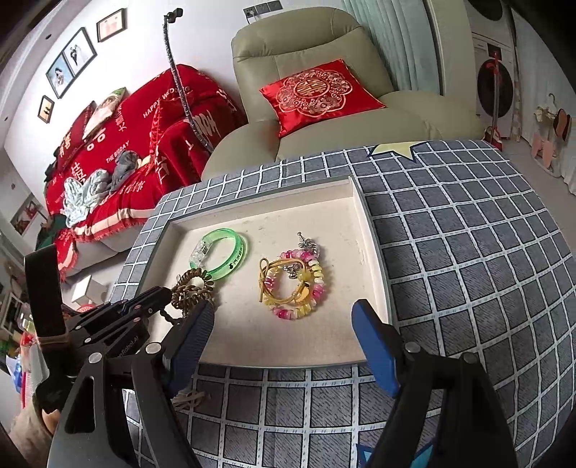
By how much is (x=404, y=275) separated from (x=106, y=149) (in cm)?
198.6

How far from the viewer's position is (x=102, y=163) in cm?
126.6

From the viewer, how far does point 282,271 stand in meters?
0.235

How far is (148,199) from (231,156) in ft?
1.842

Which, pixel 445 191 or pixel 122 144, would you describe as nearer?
pixel 445 191

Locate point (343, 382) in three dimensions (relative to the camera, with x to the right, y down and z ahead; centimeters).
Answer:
(5.0, 11.1, 15.1)

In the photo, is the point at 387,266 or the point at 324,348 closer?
the point at 324,348

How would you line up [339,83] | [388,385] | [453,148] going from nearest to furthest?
1. [388,385]
2. [453,148]
3. [339,83]

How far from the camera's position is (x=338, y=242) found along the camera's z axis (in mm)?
239

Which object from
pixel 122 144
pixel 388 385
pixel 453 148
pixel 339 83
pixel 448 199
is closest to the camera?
pixel 388 385

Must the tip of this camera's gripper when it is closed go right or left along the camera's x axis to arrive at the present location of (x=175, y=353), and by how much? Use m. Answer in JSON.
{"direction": "left", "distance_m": 0.042}

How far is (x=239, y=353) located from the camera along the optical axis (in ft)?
0.632

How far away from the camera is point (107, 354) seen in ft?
0.345

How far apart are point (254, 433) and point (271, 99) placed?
1.044 meters

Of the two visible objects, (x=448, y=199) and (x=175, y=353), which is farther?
(x=448, y=199)

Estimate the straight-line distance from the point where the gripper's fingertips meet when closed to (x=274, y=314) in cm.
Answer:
8.4

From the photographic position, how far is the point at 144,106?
1.078m

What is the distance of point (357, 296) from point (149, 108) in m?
1.652

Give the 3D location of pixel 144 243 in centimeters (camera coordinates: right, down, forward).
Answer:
(-27.2, -0.6, 37.7)

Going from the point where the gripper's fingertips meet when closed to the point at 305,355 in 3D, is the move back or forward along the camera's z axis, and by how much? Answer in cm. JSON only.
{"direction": "forward", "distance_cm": 4.6}

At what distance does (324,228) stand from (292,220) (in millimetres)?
46

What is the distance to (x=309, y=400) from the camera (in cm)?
15.0

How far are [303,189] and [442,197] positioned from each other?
18.9 centimetres

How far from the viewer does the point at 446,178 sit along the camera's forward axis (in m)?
0.246

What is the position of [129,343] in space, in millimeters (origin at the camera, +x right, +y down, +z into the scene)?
(-117, 74, 127)

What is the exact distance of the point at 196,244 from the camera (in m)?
0.315

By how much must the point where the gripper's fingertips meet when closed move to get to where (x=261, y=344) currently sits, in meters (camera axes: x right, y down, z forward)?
(-0.020, 0.056, 0.064)
